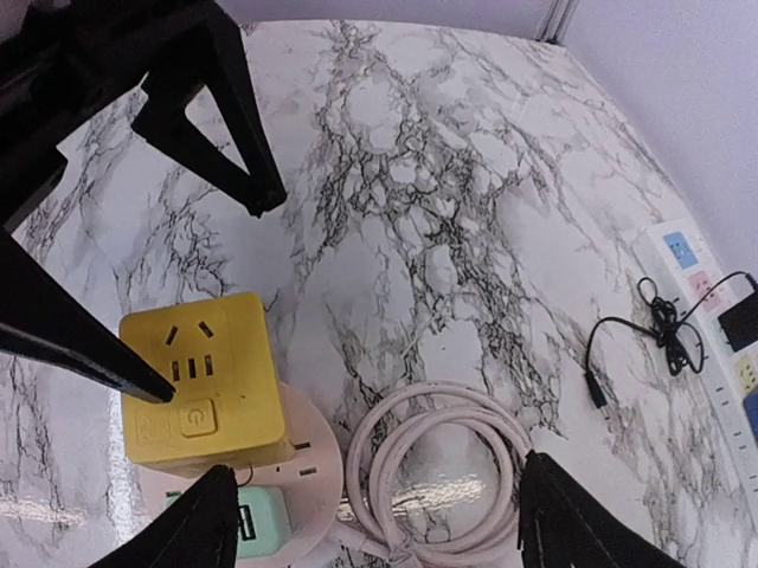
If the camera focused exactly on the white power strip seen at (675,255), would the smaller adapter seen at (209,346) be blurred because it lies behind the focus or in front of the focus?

in front of the focus

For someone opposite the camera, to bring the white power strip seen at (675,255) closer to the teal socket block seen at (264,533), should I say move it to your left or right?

right

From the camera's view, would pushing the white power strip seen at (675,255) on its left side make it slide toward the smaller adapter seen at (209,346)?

no

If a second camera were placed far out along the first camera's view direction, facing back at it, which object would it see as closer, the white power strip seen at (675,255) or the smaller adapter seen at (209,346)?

the white power strip

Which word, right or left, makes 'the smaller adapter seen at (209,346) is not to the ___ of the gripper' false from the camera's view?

left

